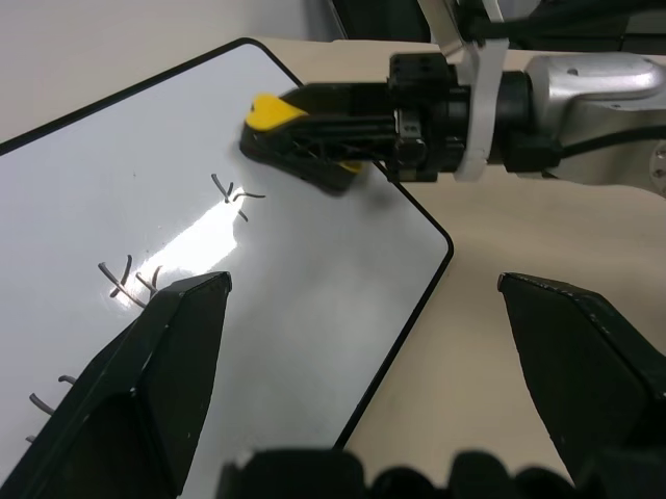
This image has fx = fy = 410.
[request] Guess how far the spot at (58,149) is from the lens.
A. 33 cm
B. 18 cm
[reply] B. 18 cm
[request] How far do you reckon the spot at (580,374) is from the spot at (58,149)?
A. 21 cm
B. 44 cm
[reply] A. 21 cm
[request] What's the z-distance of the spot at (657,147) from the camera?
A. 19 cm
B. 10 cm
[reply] A. 19 cm
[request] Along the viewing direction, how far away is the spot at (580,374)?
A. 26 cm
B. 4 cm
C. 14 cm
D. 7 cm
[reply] D. 7 cm
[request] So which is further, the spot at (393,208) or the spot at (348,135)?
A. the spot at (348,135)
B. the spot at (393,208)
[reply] B. the spot at (393,208)
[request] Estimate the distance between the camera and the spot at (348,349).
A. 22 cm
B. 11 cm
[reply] A. 22 cm
